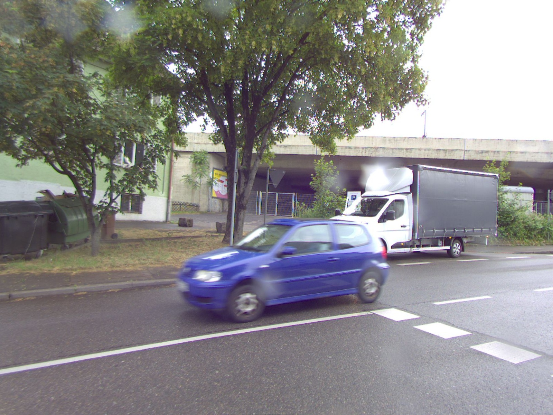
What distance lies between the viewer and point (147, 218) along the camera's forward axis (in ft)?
58.6

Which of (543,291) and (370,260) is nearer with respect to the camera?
(370,260)

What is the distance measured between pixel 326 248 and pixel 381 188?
282 inches

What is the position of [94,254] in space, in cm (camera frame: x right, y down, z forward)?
(-496, 122, 923)

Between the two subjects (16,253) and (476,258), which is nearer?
(16,253)

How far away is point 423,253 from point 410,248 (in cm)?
157

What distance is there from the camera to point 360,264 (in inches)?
229

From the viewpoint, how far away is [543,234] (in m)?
19.0

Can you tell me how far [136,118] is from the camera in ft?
23.8

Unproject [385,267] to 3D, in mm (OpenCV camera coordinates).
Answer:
(1994, 1045, 6238)

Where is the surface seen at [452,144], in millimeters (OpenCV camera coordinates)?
(15104, -5154, 29357)

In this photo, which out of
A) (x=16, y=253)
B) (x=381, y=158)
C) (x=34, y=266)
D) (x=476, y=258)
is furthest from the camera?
(x=381, y=158)

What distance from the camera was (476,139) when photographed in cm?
2911

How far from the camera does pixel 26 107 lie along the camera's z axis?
236 inches

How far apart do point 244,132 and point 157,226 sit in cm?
628

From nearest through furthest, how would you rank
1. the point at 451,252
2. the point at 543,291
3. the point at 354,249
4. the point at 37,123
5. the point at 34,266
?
the point at 354,249 < the point at 37,123 < the point at 543,291 < the point at 34,266 < the point at 451,252

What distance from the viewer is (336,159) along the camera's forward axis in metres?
33.2

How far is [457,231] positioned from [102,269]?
12.2 meters

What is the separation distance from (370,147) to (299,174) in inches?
487

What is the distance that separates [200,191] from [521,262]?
26625 millimetres

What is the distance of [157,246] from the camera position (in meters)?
10.7

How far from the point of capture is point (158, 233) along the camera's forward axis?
1236cm
